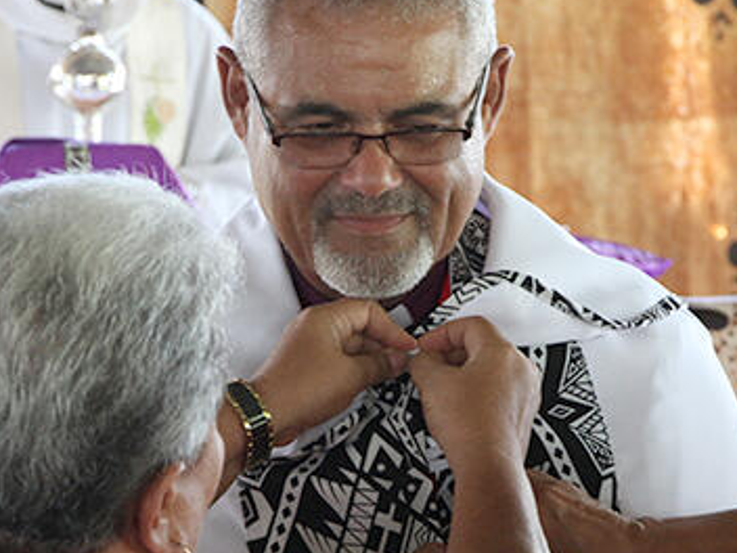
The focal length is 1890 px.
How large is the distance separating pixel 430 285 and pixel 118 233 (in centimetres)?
72

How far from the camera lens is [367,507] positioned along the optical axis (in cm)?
206

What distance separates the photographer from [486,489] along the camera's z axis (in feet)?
5.93

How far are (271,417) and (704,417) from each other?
530 mm

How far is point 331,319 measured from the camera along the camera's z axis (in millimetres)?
2016

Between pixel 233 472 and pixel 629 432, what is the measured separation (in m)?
0.47

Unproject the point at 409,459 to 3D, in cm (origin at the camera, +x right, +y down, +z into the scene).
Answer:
(4, 20, 206)

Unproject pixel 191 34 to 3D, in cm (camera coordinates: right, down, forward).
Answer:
(-50, -68, 541)

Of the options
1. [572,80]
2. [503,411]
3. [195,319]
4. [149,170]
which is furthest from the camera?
[572,80]

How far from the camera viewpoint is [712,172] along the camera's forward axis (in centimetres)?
741

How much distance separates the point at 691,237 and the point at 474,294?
213 inches

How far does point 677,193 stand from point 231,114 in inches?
211

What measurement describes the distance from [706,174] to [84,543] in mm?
6071

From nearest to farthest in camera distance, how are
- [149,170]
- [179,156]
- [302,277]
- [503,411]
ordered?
[503,411]
[302,277]
[149,170]
[179,156]

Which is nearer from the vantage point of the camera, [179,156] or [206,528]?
[206,528]

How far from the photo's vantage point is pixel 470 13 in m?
2.07

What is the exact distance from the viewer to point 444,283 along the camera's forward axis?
2235 millimetres

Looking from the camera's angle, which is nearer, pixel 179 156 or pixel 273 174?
pixel 273 174

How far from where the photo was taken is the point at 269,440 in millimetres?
1940

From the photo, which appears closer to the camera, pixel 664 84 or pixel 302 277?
pixel 302 277

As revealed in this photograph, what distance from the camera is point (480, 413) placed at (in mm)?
1888

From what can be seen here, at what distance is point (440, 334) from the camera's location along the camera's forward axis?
79.5 inches

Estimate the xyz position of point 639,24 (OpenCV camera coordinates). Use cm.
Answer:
(106, -99, 746)
